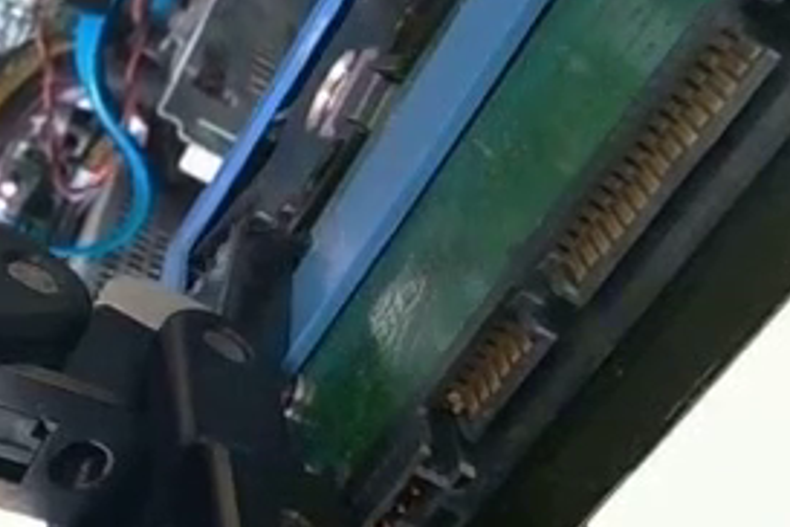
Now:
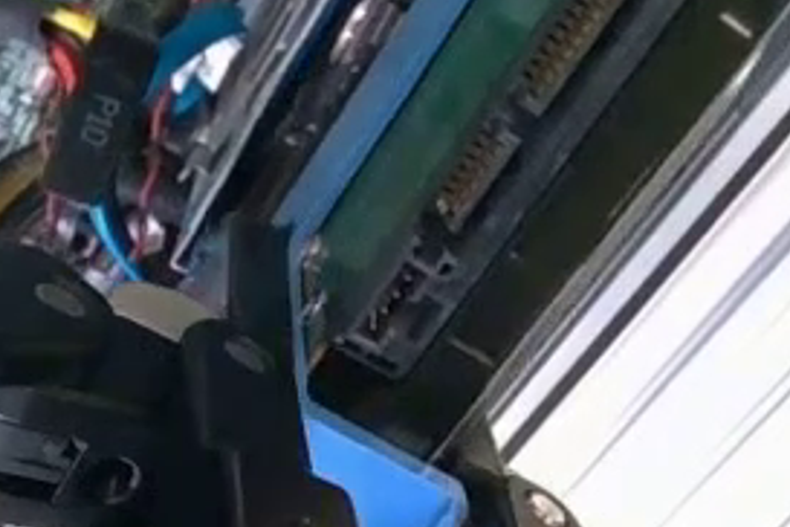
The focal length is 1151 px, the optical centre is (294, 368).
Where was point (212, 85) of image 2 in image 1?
out of view
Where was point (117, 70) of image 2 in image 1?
out of view
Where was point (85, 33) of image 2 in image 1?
out of view
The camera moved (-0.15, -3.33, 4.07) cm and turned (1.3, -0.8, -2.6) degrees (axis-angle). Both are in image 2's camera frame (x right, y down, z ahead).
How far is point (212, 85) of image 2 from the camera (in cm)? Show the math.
Same point in image 1: out of view, so can't triangulate
Estimated depth ≈ 28.0 cm
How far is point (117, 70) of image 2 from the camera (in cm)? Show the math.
Same point in image 1: out of view, so can't triangulate
Estimated depth ≈ 14.0 cm
